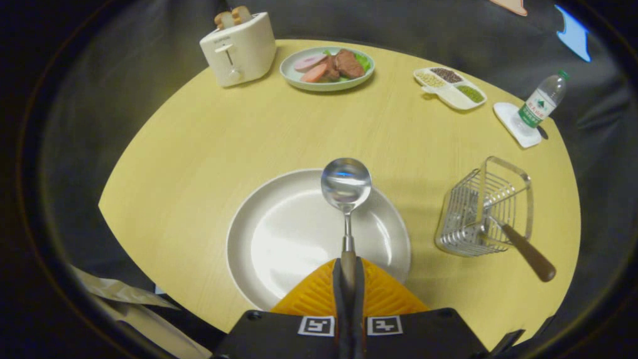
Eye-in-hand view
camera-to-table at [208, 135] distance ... 361 millimeters
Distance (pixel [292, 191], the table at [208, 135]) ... 241 millimeters
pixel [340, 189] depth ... 172 millimeters
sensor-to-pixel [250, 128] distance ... 354 millimeters
